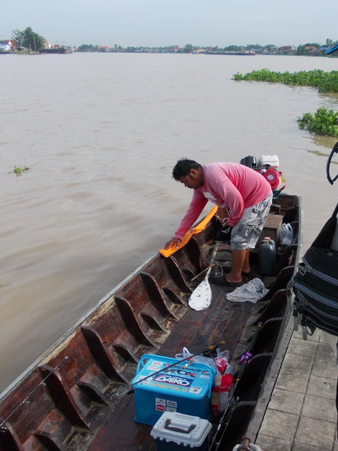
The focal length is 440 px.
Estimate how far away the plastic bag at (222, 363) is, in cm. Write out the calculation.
Opposite edges: (223, 351), (223, 374)
True size ≈ 18.4 cm
Apparent size = 374 - 351 = 23 px
Distance = focal length * true size / apparent size = 440 * 18.4 / 23 = 352.0 cm
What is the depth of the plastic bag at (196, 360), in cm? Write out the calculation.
Opposite edges: (175, 356), (217, 370)
True size ≈ 37.2 cm
Apparent size = sqrt((217 - 175)^2 + (370 - 356)^2) = 44 px
Distance = focal length * true size / apparent size = 440 * 37.2 / 44 = 372.0 cm
